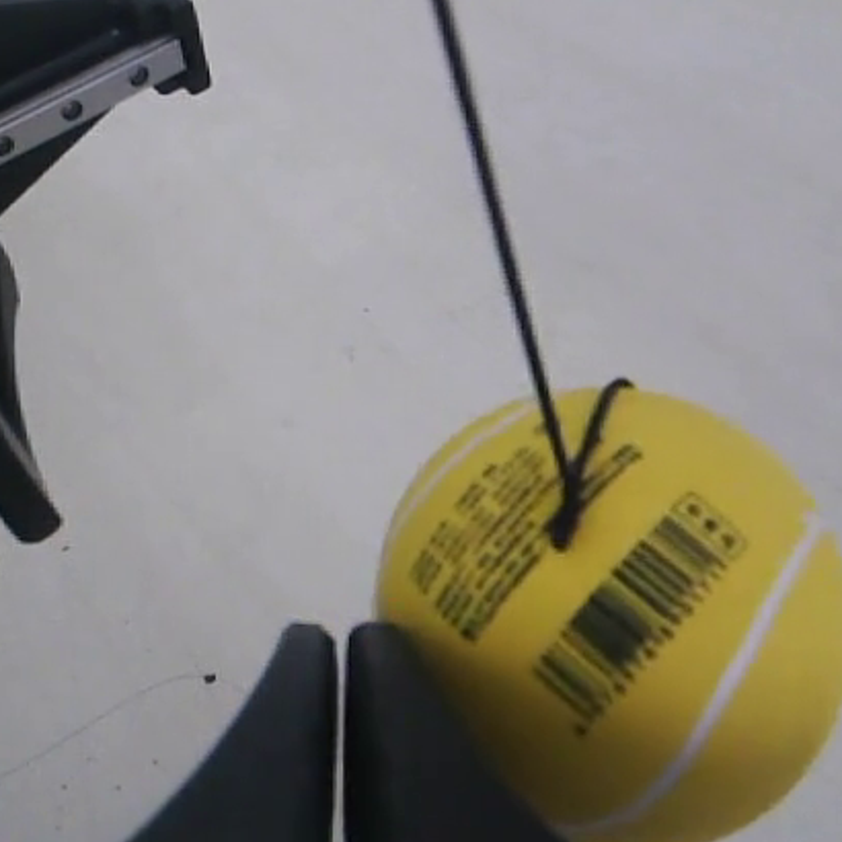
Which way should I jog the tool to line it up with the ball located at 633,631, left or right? right
